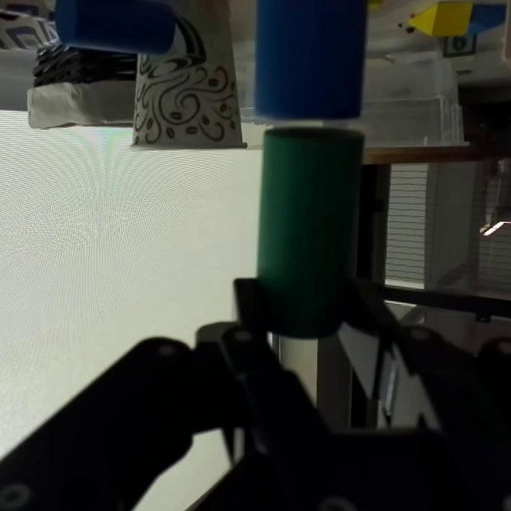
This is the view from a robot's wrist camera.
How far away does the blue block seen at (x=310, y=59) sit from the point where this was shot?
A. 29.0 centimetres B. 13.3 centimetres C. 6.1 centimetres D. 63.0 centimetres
B
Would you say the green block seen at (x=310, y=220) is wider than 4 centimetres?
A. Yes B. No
B
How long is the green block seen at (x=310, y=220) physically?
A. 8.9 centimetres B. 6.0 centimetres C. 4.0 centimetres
B
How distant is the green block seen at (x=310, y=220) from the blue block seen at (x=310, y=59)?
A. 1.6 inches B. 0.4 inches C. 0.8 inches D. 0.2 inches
A
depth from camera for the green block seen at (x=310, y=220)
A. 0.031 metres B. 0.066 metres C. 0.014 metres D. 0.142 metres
D
